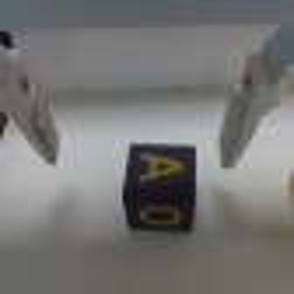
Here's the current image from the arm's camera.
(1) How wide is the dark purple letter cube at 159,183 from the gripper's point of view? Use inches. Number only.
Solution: 1.3
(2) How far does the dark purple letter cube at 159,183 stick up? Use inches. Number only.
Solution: 1.4
